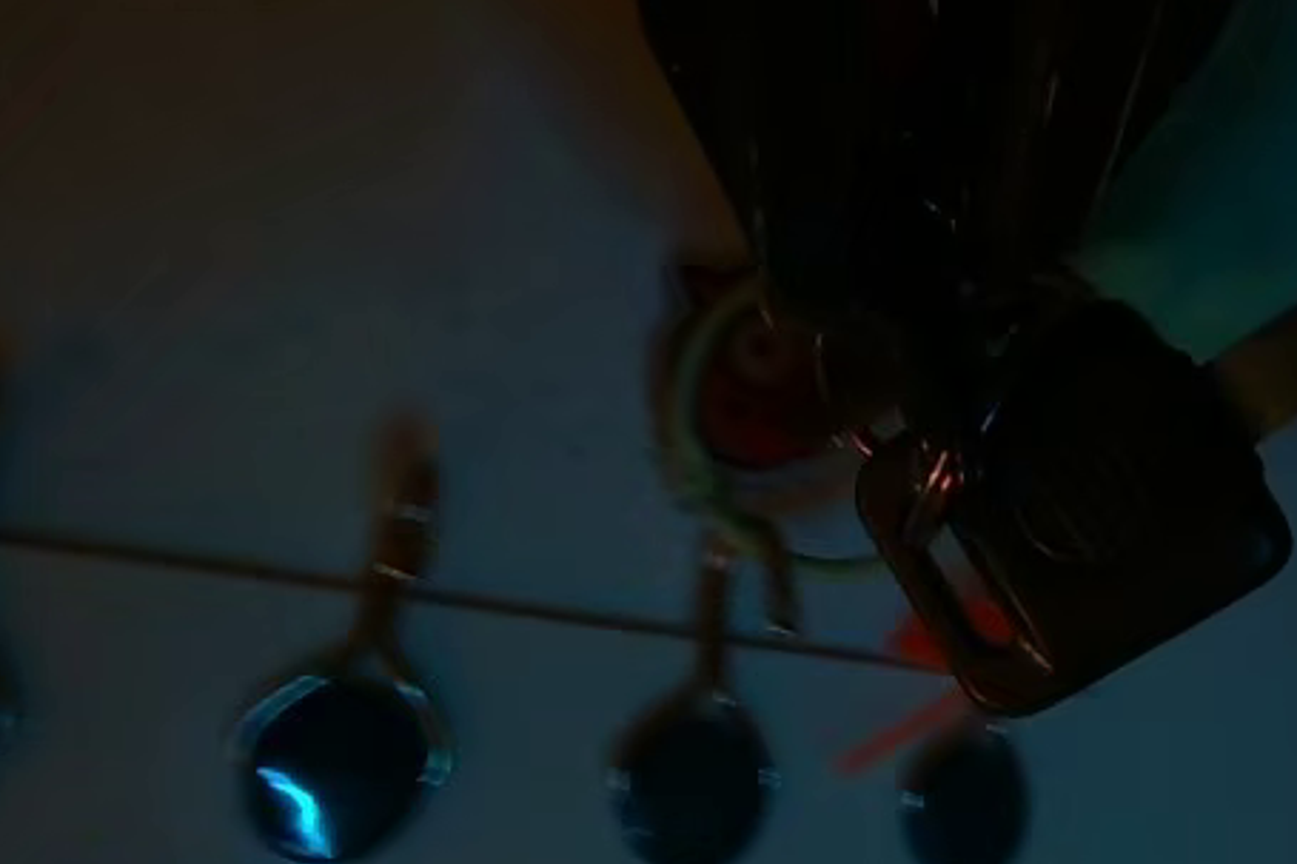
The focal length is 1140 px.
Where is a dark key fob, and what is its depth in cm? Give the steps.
Position in the image: (1104, 500)
Endpoints: (906, 594), (1227, 402)
Span in the image = √((1227 - 906)² + (594 - 402)²) = 374 px
Physical span ≈ 3.3 cm
Depth = focal length · physical span / span in the image = 1140 · 3.3 / 374 = 10.1 cm
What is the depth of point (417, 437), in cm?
13.7
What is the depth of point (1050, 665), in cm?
9.5
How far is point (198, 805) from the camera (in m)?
0.13
